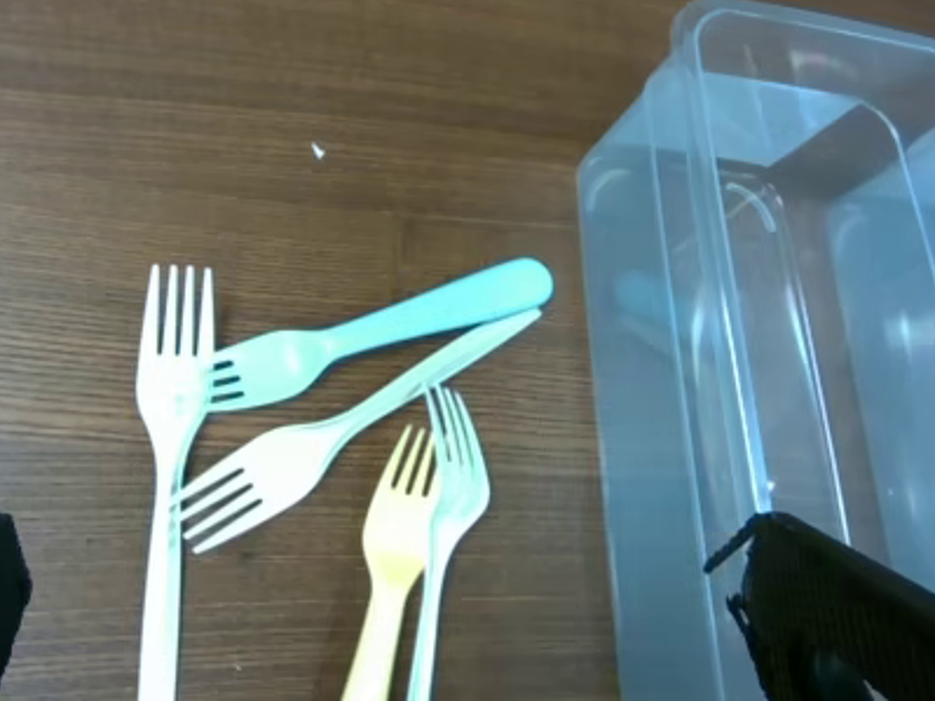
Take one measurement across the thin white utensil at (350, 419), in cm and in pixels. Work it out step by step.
Actual size: about 14.6 cm
Endpoints: (184, 531), (502, 319)
Size in the image = sqrt((502 - 184)^2 + (531 - 319)^2) = 382 px
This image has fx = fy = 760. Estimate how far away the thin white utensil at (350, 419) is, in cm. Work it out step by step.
Depth = focal length * actual size / size in the image = 760 * 14.6 / 382 = 29.0 cm
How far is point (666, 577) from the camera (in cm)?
25.1
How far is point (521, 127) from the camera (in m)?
0.352
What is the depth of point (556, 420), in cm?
30.7
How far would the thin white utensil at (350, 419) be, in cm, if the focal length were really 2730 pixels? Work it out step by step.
Depth = focal length * actual size / size in the image = 2730 * 14.6 / 382 = 104.3 cm
